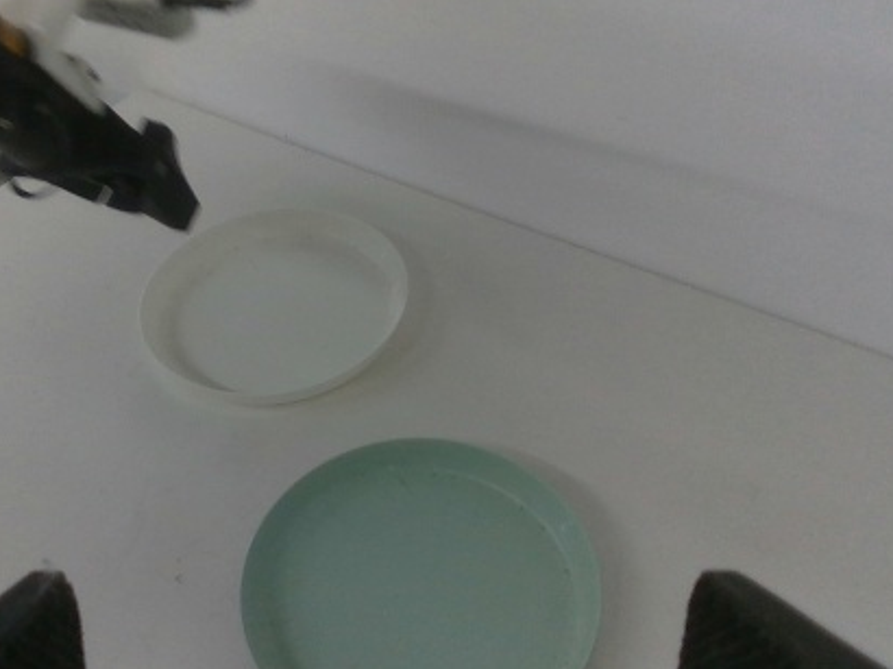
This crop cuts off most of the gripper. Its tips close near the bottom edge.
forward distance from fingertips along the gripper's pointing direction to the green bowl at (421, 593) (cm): 36
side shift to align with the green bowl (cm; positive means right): 4
